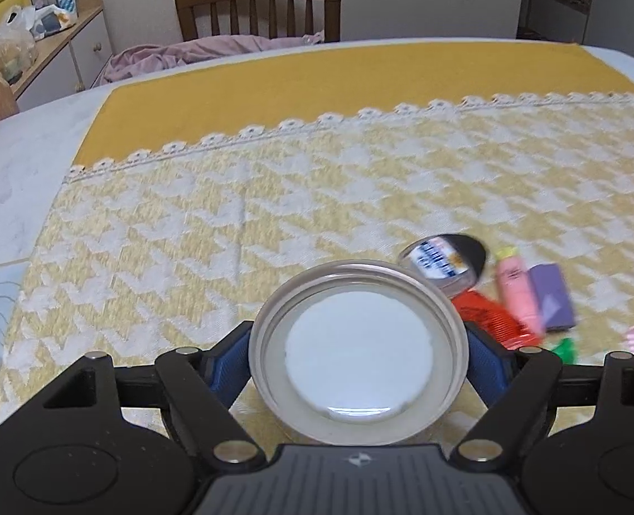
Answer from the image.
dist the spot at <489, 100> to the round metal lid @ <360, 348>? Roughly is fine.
0.33 meters
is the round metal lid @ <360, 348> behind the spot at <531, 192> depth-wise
No
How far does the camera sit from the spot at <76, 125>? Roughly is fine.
0.40 meters
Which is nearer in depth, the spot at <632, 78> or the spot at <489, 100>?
The spot at <489, 100>
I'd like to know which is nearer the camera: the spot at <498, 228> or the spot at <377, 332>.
The spot at <377, 332>
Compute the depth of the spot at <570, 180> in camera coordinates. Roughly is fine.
0.28 meters
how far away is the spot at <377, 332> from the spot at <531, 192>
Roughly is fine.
0.20 meters
